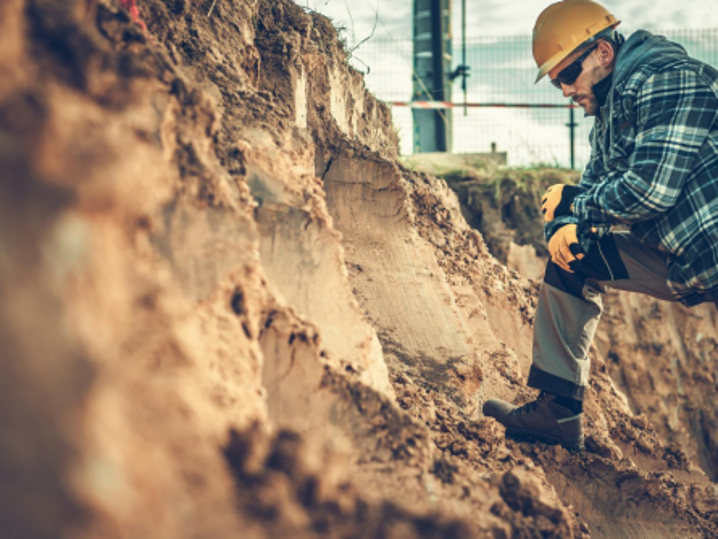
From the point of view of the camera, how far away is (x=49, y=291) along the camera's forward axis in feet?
3.75

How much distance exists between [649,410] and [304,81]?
4.83 meters

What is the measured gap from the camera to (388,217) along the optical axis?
3526mm

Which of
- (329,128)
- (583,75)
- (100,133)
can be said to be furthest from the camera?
(329,128)

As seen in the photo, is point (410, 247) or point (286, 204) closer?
point (286, 204)

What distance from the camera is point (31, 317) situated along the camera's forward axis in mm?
1126

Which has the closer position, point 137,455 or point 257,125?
point 137,455

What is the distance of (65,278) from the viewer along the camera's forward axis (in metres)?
1.16

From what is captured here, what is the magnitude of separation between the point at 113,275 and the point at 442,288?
2.38 m

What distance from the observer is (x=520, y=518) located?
1851mm

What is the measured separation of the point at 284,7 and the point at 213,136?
68.6 inches

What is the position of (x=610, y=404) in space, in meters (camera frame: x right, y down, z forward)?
(1.44, 0.77, 3.88)

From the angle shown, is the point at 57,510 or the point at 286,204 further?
the point at 286,204

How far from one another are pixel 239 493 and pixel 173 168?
0.78 metres

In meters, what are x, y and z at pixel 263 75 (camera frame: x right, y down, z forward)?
(-0.44, -0.90, 3.16)

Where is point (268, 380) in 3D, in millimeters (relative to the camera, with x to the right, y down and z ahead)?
(-249, 304, 1872)

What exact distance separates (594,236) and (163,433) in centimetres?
220

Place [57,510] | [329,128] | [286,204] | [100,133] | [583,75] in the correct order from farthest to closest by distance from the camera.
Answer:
[329,128], [583,75], [286,204], [100,133], [57,510]

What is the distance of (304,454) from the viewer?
1.46 metres

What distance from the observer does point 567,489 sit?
2.82 meters

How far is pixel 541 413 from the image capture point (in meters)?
2.97

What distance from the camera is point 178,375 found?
1346 millimetres

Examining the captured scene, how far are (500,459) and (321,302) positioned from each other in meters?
0.90
